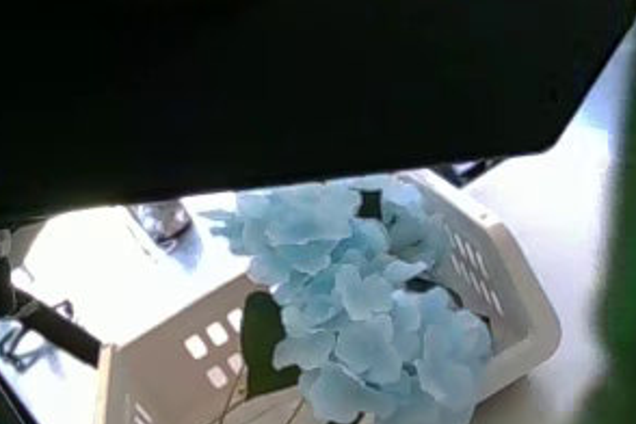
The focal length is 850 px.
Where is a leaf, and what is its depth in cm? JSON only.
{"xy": [260, 327], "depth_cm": 63.9}
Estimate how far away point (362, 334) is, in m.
0.592
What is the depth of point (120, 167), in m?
0.068
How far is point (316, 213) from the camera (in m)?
0.656
